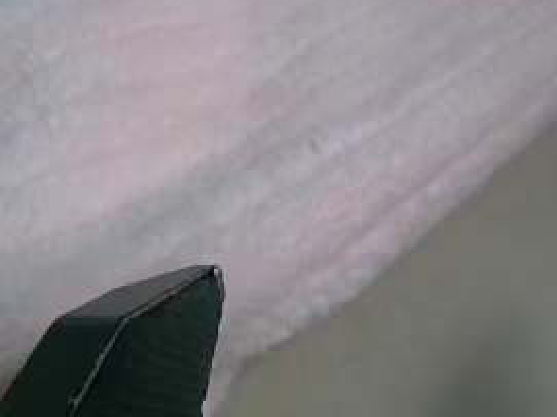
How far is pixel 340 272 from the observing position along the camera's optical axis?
15.4cm

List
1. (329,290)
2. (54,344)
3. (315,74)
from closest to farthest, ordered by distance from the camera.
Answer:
(54,344), (329,290), (315,74)

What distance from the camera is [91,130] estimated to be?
0.162m

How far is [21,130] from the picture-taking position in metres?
0.158

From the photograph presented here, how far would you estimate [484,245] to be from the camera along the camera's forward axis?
16.3 centimetres

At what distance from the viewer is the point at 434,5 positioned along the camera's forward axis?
21.7cm

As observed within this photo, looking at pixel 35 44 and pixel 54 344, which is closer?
pixel 54 344

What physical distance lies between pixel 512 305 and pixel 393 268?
0.025 m

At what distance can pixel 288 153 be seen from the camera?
0.171 meters

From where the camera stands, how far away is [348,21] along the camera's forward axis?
206 mm

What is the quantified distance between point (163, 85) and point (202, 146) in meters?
0.019

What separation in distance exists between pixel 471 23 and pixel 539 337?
0.097 m

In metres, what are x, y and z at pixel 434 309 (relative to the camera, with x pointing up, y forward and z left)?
(-0.019, 0.152, -0.030)

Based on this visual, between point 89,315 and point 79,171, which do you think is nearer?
point 89,315

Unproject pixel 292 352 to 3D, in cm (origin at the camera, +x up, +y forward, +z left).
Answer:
(-2.5, 14.4, -0.3)

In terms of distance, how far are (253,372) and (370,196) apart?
46 millimetres

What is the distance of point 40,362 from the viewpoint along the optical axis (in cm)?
7.5

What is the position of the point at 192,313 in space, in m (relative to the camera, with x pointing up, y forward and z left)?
(-0.012, 0.097, 0.010)

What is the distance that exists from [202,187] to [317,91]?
0.042 m

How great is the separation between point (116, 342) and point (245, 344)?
0.068 metres

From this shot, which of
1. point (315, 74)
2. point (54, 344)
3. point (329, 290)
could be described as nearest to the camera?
point (54, 344)

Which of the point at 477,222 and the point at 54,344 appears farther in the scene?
the point at 477,222

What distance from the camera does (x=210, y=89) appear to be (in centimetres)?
17.9
